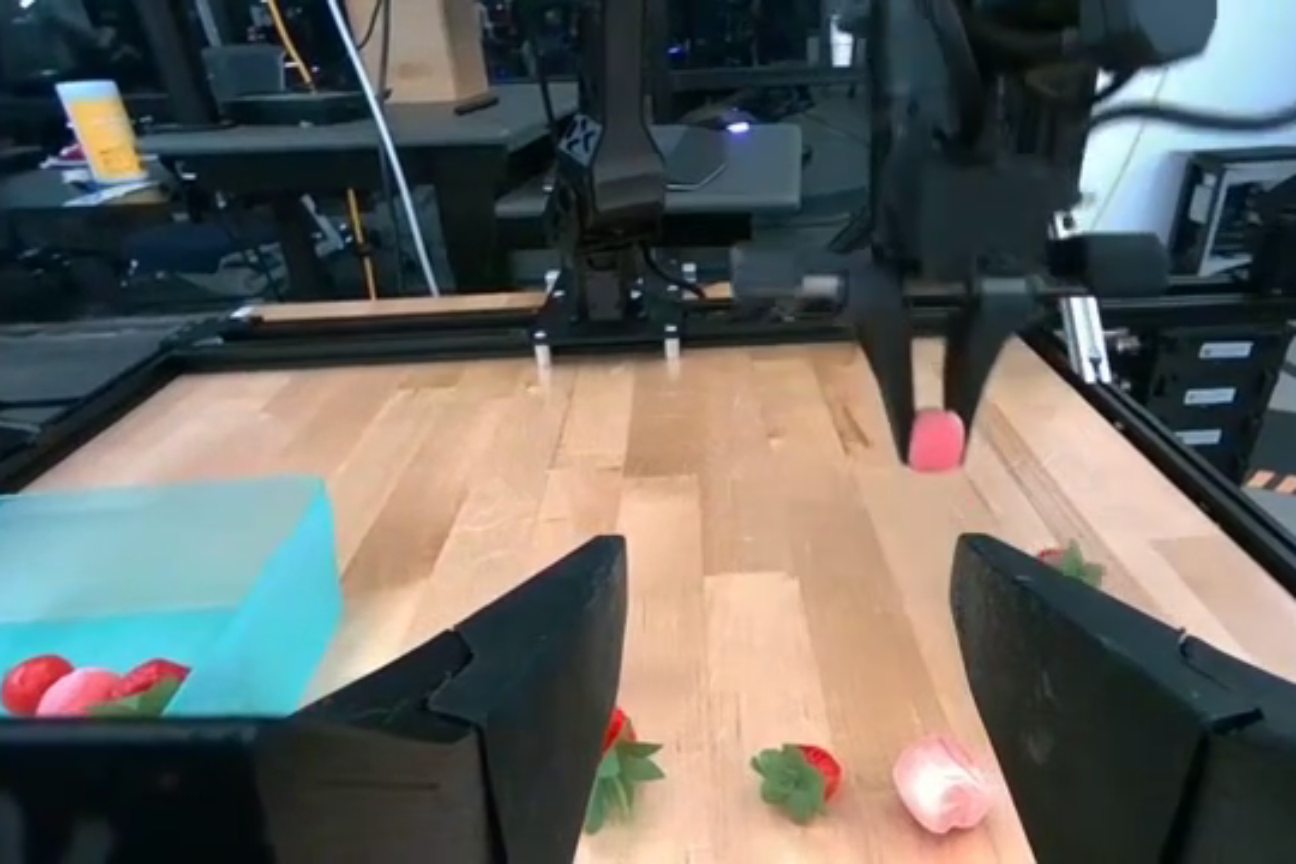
Q: In a horizontally flipped copy of this photo, which side would the red fruit near (37, 673) be on compared with the pale pink fruit near (949, 790), left or right? Format: JSON
A: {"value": "right"}
Q: If the red fruit near (37, 673) drifted to the left in the image, would it gain clearance from the red strawberry near (800, 771)? Format: JSON
A: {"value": "yes"}
